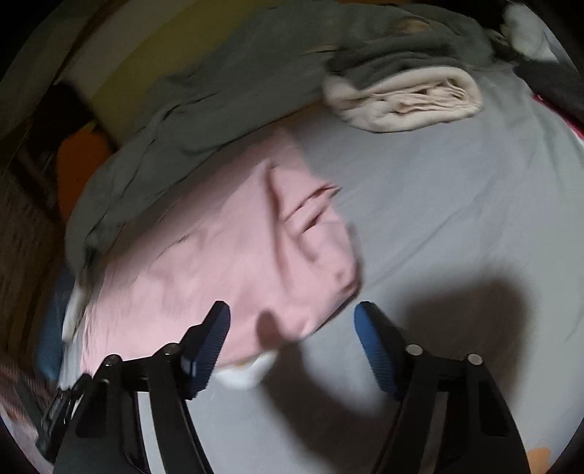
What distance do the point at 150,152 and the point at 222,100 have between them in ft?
0.844

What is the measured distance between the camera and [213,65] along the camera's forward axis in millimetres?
554

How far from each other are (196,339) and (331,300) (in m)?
0.071

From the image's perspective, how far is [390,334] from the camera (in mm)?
79

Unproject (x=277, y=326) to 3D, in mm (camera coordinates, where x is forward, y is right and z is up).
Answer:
(126, -8, -47)

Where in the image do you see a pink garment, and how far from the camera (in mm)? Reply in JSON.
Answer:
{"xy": [213, 267], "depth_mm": 185}

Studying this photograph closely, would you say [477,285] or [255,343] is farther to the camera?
[255,343]

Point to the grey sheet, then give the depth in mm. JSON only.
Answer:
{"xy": [456, 218], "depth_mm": 112}

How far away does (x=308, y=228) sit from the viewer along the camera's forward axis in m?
0.157

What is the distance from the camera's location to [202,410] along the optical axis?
11.5 cm

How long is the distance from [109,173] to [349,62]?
753 mm

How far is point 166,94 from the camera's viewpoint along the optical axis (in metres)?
0.583

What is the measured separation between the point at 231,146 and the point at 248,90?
0.400 ft

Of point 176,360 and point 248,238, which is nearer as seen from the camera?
point 176,360

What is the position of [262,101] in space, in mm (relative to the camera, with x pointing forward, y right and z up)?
(354, -54, 268)

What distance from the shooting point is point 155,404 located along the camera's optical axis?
0.145 feet

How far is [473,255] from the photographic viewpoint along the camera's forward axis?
95mm

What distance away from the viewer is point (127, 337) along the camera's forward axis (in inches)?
8.29

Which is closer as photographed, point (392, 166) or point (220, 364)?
point (220, 364)
